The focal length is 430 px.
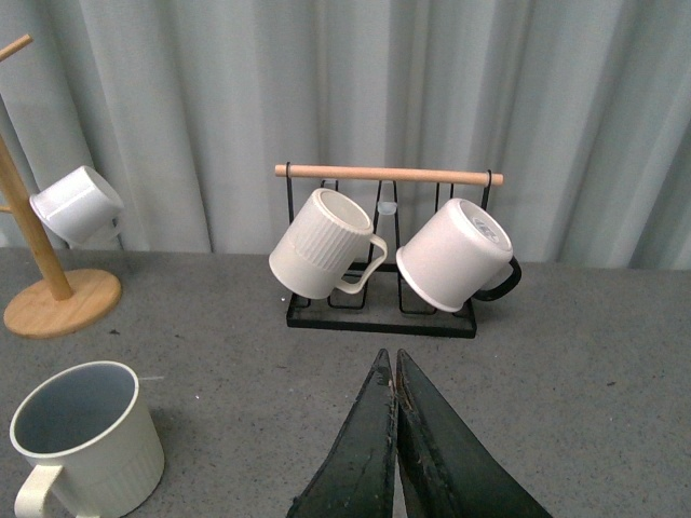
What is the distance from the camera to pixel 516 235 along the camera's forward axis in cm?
65.1

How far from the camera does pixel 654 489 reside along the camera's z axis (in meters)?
0.350

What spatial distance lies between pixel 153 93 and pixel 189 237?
0.212m

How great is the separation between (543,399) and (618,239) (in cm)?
33.2

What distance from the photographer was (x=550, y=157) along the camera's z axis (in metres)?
0.576

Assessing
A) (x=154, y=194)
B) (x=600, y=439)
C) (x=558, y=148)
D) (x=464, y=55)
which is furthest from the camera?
(x=154, y=194)

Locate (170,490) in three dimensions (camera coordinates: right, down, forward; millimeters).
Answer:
(-144, 185, 347)

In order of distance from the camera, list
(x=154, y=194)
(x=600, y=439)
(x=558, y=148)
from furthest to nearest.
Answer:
(x=154, y=194) > (x=558, y=148) > (x=600, y=439)

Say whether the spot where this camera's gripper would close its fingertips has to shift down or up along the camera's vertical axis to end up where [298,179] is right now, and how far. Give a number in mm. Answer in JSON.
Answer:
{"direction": "up", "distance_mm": 122}

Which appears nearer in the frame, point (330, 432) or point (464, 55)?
point (330, 432)

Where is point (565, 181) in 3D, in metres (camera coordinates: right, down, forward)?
(0.298, -0.112, 0.582)

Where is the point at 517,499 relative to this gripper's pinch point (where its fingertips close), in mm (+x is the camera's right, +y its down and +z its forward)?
(16, 10, -41)

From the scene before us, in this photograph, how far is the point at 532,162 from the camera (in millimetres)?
592

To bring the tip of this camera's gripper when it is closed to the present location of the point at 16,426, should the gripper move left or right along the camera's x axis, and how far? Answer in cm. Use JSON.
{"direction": "left", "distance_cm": 23.1}

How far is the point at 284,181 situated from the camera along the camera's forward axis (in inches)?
20.54

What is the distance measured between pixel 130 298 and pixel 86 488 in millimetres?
314

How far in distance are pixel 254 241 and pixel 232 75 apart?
0.237m

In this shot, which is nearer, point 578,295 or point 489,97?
point 489,97

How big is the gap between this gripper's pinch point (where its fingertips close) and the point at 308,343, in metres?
0.404

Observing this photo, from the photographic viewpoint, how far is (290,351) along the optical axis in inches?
19.09

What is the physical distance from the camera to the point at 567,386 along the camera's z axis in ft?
1.448

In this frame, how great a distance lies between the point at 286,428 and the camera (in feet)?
1.308

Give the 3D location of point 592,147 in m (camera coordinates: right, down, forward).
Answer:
(0.338, -0.161, 0.587)

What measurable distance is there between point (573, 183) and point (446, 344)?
302mm

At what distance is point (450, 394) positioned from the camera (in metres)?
0.434

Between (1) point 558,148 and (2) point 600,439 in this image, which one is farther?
(1) point 558,148

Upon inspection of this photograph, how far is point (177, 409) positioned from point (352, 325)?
0.207m
